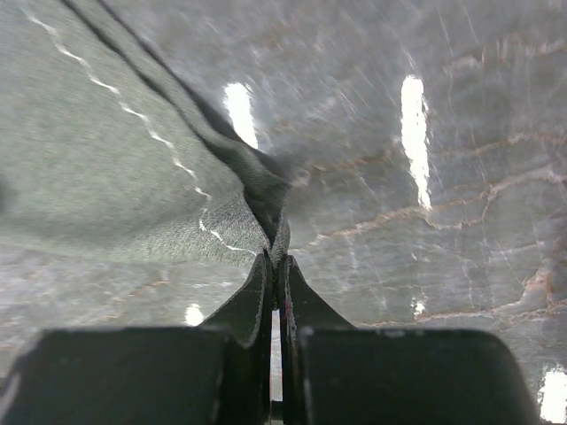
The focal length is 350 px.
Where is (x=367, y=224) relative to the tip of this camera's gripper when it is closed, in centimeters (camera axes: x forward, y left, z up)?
(4.7, -5.0, 1.4)

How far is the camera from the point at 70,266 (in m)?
0.27

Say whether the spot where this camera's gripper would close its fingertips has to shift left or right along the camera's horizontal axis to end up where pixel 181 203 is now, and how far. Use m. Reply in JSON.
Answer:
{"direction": "left", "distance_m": 0.061}

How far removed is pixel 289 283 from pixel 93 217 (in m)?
0.19

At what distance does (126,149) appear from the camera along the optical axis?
20.9 cm

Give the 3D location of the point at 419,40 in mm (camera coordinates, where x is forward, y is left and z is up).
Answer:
(154, -61, 77)

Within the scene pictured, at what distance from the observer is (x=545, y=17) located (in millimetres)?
141

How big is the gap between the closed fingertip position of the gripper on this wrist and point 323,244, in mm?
64

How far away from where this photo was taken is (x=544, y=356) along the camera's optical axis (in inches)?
8.07

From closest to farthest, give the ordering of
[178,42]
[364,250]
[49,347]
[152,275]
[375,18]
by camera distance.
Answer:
[49,347]
[375,18]
[178,42]
[364,250]
[152,275]

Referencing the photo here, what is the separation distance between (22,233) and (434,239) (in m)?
0.28

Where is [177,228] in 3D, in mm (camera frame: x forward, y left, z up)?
(220, 66, -10)

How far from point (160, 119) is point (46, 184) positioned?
0.353 ft

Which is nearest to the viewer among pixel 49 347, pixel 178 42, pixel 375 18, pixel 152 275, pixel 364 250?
pixel 49 347

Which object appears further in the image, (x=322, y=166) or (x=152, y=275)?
(x=152, y=275)

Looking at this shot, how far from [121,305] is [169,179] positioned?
125 millimetres

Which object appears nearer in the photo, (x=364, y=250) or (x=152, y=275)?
(x=364, y=250)

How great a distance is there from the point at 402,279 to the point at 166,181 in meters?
0.15

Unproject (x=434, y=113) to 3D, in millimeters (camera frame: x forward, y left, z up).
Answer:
(165, -73, 47)

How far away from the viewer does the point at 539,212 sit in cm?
17.2

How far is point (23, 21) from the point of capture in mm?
192

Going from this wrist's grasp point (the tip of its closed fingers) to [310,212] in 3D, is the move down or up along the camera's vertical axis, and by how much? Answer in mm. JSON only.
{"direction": "up", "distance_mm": 21}

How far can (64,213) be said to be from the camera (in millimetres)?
244

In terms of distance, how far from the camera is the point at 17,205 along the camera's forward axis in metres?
0.25

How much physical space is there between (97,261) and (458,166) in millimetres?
247

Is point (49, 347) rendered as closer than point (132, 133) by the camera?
Yes

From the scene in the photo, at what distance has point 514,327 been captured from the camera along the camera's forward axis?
0.20 metres
